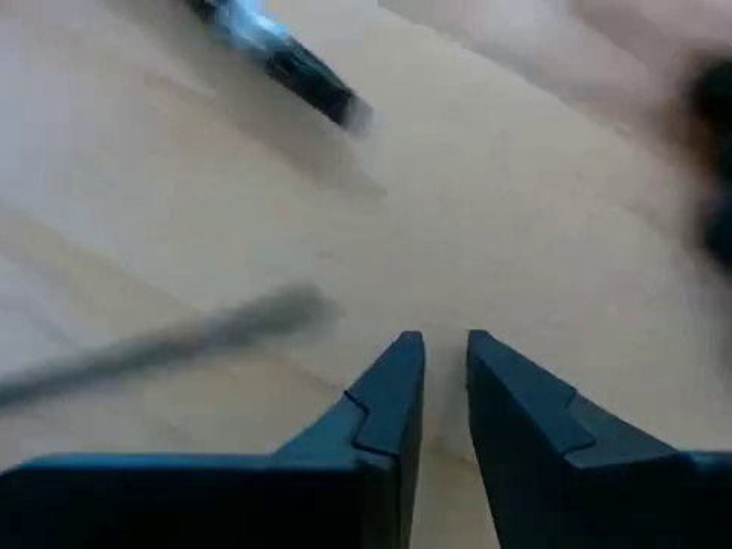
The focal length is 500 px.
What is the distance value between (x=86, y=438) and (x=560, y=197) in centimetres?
11.6

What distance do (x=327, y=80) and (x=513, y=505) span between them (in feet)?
0.305

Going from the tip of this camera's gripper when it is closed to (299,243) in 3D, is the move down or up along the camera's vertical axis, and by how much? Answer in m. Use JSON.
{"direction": "up", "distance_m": 0.025}

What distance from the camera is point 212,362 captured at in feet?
0.353

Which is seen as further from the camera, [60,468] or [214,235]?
[214,235]

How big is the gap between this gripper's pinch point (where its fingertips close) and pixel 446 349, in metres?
0.003

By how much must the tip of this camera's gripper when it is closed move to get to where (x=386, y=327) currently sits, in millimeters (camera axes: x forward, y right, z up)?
(2, -15, 7)

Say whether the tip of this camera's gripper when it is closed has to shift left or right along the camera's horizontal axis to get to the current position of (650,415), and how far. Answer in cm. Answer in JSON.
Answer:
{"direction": "right", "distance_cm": 4.4}

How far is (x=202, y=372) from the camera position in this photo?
0.107 meters

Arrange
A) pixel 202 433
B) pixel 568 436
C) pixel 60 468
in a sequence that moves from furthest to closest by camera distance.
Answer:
pixel 202 433, pixel 568 436, pixel 60 468

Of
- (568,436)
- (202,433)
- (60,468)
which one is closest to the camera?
(60,468)

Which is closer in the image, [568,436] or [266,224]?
[568,436]

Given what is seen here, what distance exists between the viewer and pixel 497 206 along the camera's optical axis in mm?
115

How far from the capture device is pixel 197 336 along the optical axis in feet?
0.356

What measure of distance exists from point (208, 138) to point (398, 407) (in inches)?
3.14

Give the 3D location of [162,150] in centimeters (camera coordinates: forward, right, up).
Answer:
(11.6, -4.6, 2.8)

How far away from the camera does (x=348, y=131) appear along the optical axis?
11.8cm

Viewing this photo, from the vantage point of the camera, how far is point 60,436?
0.343ft

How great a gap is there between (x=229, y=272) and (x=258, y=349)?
18 millimetres

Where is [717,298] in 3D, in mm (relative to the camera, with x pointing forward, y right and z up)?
(112, 85, -6)

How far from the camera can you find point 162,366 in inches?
4.23

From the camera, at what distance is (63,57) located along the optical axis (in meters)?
0.120

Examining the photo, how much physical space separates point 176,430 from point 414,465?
5.4 centimetres

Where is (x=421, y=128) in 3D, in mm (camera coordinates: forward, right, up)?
(118, 13, 35)

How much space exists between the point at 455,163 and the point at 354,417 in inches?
2.80

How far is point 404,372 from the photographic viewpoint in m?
0.082

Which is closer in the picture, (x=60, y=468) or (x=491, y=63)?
(x=60, y=468)
